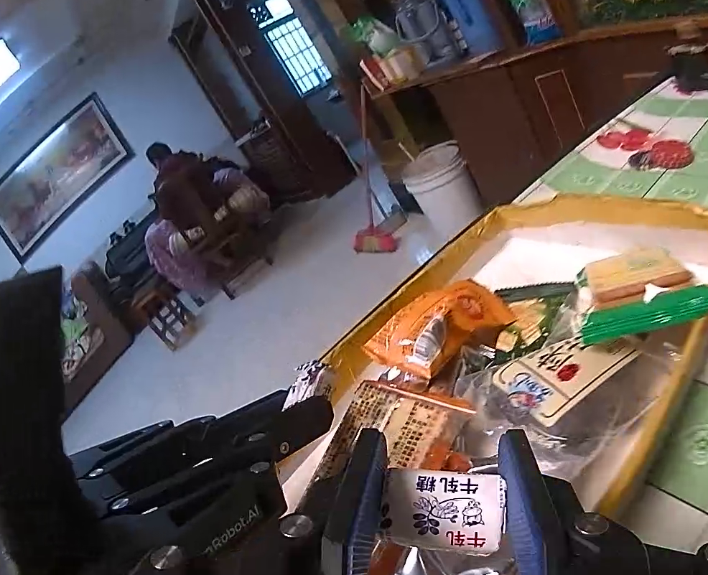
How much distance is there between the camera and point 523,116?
1332 mm

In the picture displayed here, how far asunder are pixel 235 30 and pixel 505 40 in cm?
276.6

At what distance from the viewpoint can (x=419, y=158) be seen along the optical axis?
2.07m

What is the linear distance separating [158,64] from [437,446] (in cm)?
532.5

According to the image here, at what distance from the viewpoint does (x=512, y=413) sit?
0.553 ft

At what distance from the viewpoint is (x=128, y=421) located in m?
2.64

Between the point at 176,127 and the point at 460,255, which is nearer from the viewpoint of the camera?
the point at 460,255

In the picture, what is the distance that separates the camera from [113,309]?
157.81 inches

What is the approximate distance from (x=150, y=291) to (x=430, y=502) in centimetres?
357.7

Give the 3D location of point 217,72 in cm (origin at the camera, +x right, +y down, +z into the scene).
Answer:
(-157.4, -233.7, 429.7)

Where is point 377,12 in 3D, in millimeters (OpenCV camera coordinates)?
(48, -1338, 1856)

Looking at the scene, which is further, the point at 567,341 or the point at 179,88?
the point at 179,88

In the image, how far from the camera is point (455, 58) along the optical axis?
1.51 meters

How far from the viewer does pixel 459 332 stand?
0.23 metres

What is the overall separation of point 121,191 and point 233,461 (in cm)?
508.1

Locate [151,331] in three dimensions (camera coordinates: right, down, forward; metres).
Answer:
(-1.989, 0.374, 3.971)

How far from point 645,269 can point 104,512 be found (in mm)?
237

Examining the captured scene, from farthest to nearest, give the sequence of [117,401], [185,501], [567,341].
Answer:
1. [117,401]
2. [567,341]
3. [185,501]

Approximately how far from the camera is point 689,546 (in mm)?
108

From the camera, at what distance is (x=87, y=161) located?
416.7 centimetres

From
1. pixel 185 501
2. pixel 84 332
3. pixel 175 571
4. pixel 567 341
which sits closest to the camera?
pixel 175 571

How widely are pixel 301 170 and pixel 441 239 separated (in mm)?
2118

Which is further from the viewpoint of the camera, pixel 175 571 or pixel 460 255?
pixel 460 255
